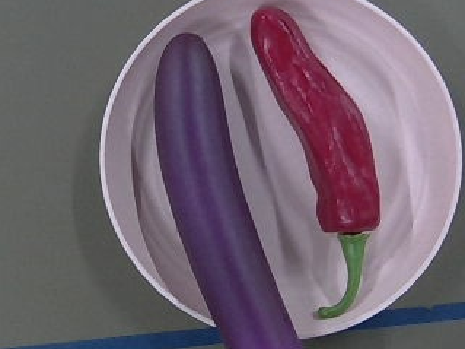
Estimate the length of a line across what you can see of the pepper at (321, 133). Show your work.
Actual span ≈ 15.5 cm
Edges: (294, 19), (358, 289)
Span in the image = sqrt((358 - 294)^2 + (289 - 19)^2) = 277 px
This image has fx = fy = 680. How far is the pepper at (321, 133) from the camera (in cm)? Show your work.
Distance from the camera = focal length * actual span / span in the image = 680 * 15.5 / 277 = 38.1 cm
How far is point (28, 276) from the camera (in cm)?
39.3
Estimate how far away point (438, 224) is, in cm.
37.9
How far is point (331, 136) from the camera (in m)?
0.362
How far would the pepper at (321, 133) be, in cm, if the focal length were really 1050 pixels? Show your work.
Distance from the camera = focal length * actual span / span in the image = 1050 * 15.5 / 277 = 58.8 cm
